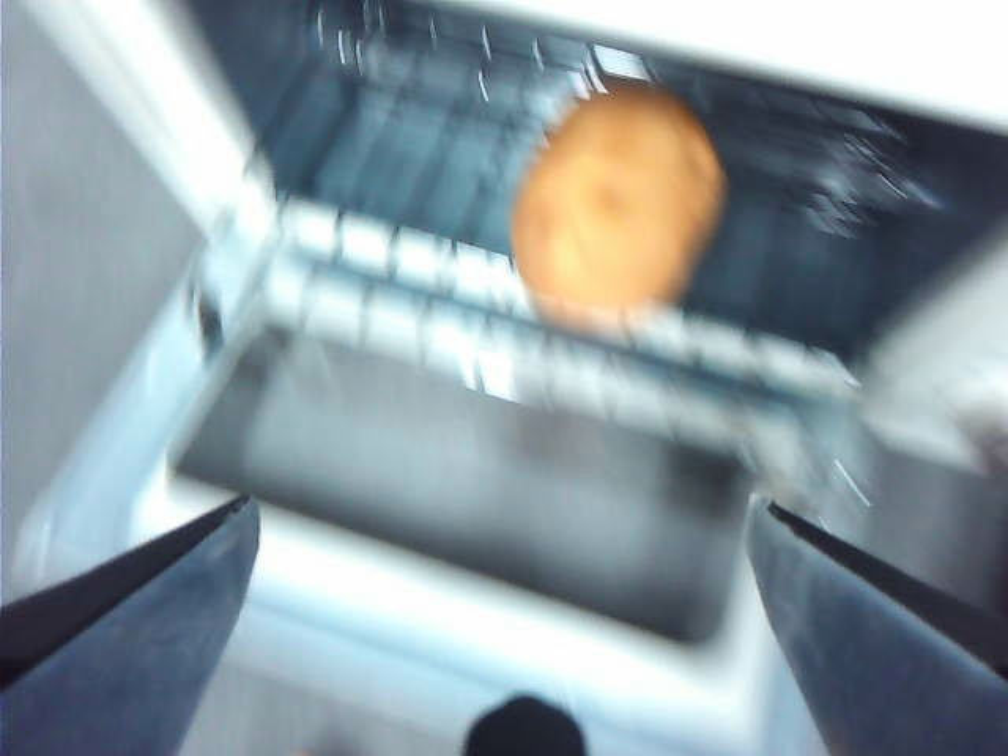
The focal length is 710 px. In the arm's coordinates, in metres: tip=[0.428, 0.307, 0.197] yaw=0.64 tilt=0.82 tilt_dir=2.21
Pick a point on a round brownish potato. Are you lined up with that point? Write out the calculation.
Round brownish potato: pixel (618, 205)
Spot straight below the gripper: (509, 624)
Error right in the picture ≈ 0.029 m
Error up in the picture ≈ 0.101 m
Picture right, in the arm's axes = (cos(yaw), sin(yaw)) = (cos(0.64), sin(0.64)) = (0.802, 0.597)
Picture up, in the arm's axes = (-sin(yaw), cos(yaw)) = (-0.597, 0.802)
Move = error right · picture right + error up · picture up = 0.029 · (0.802, 0.597) + 0.101 · (-0.597, 0.802) = (-0.037, 0.098) m
Target = tip + move = (0.428, 0.307) + (-0.037, 0.098) = (0.391, 0.405) m
Length of the move = √((-0.037)² + 0.098²) = 0.105 m
Lined up (within 0.02 m)? 0.105 ≥ 0.02, so no
